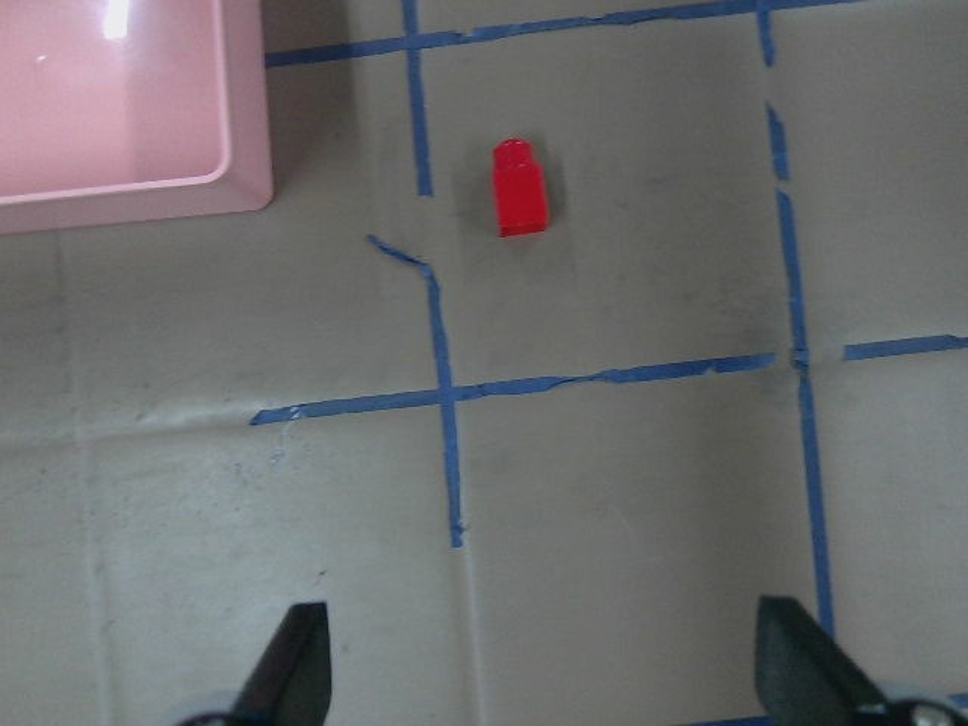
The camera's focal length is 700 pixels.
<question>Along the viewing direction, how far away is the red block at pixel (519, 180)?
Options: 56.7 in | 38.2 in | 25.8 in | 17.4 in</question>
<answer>17.4 in</answer>
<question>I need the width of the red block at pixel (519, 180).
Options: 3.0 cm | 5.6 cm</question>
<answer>3.0 cm</answer>
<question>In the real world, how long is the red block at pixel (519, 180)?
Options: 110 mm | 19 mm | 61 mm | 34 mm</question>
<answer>61 mm</answer>
